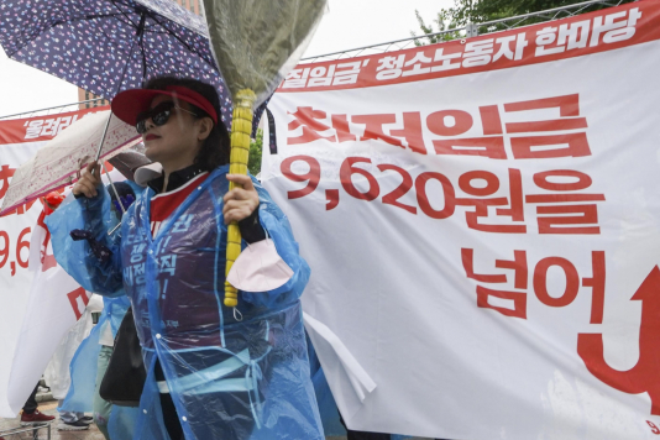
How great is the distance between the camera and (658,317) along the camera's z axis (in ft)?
8.75

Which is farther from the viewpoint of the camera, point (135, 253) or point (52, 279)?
point (52, 279)

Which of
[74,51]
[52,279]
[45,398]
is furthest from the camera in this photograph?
[45,398]

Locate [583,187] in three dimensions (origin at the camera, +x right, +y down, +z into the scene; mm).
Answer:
(1129, -146, 2844)

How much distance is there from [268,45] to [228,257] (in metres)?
0.70

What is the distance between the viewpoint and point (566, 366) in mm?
2783

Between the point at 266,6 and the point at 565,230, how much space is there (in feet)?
5.52

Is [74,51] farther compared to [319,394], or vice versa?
[319,394]

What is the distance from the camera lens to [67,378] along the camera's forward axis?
21.5 ft

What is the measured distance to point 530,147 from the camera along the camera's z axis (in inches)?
116

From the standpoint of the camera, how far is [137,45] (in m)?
2.62

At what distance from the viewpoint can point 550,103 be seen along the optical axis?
9.73 feet

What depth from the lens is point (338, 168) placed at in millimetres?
3276

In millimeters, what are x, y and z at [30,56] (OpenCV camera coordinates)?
(-1192, -651, 2520)

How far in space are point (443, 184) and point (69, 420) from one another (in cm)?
502

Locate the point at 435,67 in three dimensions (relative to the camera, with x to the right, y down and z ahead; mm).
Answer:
(533, -771, 3211)

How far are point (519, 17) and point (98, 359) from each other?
9.67 feet

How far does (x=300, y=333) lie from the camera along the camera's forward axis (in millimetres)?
2088

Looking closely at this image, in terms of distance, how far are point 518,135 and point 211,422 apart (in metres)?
1.94

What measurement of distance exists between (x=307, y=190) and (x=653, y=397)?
1.82 m

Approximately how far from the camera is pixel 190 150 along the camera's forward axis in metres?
2.15

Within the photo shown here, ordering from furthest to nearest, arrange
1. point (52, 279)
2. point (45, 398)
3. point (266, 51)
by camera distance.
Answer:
point (45, 398)
point (52, 279)
point (266, 51)

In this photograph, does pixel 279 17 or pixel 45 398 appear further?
pixel 45 398
